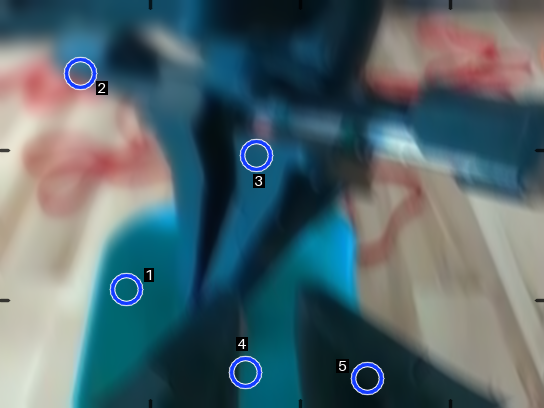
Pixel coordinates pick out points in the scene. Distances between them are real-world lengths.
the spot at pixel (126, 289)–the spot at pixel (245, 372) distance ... 6.4 cm.
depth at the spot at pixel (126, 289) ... 24.7 cm.
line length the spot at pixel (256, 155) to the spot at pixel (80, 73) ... 8.4 cm.
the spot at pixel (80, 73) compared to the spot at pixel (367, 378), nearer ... The spot at pixel (367, 378).
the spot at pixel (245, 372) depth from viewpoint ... 25.8 cm.
